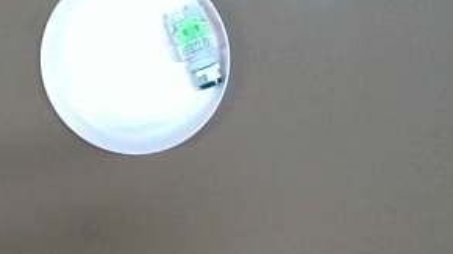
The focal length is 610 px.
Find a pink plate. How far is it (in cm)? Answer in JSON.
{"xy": [100, 75], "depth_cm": 60.3}
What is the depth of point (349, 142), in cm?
61.0
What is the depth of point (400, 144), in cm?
60.8
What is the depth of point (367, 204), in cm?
62.1
